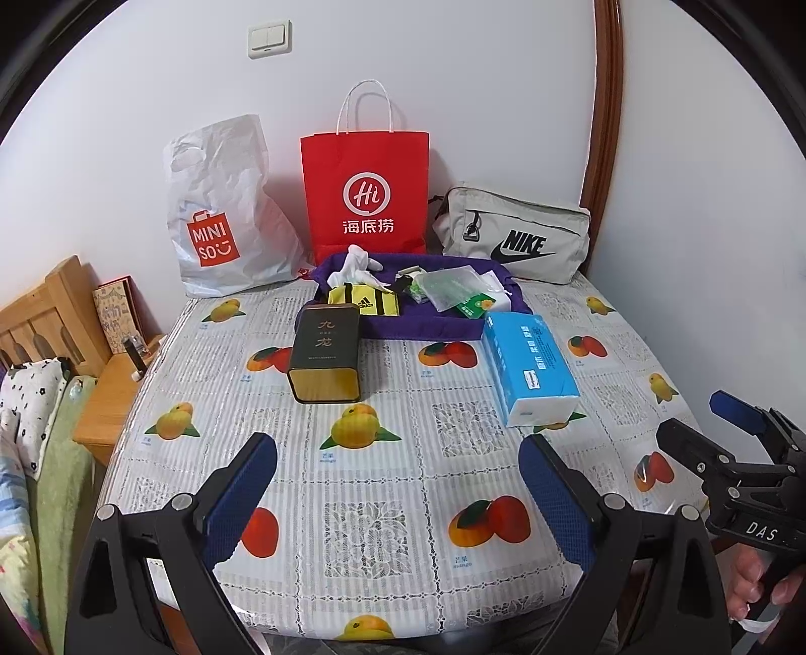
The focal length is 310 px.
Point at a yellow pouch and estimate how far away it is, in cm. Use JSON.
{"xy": [373, 303], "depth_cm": 47.3}
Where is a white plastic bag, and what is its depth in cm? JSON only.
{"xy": [233, 240], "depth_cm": 44.1}
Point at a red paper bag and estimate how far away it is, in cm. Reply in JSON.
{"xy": [365, 180], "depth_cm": 49.1}
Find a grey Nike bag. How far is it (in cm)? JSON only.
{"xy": [541, 242], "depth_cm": 55.9}
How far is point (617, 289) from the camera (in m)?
0.67
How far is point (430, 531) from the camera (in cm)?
25.4
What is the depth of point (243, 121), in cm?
33.4
